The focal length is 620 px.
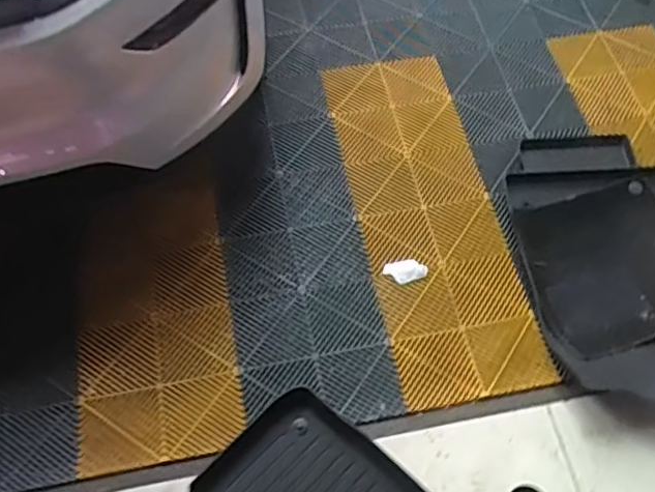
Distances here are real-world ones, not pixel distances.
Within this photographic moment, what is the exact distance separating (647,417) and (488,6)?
1.446m

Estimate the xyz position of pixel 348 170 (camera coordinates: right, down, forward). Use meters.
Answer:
(0.062, -0.213, 1.831)

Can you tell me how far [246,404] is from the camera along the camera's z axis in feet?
4.856

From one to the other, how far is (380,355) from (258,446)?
1.252ft

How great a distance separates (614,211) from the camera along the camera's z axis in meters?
1.705

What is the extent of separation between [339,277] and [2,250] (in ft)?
2.850

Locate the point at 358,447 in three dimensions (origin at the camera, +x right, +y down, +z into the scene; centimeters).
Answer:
(7.4, 48.2, 142.4)

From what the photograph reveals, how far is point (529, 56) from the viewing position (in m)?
2.057

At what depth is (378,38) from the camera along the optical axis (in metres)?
2.084

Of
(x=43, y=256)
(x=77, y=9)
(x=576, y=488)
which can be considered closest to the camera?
(x=77, y=9)

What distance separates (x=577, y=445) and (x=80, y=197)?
134.1cm

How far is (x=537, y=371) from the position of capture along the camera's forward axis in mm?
1513

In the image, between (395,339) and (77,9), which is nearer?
(77,9)

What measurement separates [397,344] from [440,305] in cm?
16.1

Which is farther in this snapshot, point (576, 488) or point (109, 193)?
point (109, 193)

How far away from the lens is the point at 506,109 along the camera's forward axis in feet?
6.399

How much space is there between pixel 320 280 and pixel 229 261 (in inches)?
9.92

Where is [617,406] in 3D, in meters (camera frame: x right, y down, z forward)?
(0.695, 0.387, 1.428)

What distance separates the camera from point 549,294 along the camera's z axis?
1.583m

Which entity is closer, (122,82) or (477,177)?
(122,82)

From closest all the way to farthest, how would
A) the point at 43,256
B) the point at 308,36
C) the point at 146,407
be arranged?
the point at 146,407 → the point at 43,256 → the point at 308,36

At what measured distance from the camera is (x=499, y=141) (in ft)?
6.159

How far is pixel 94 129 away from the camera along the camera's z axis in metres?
1.422
